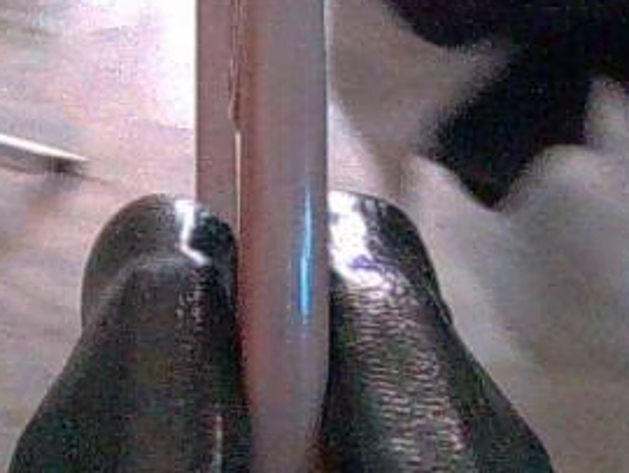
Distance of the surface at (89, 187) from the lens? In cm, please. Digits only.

110.6

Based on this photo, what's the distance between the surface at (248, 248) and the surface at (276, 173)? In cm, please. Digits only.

0.6

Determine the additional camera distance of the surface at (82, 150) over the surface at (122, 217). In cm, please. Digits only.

106.2

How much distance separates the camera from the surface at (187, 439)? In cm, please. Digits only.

6.1

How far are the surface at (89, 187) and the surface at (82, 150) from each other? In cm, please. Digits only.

6.7

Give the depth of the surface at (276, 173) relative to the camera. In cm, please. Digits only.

7.1

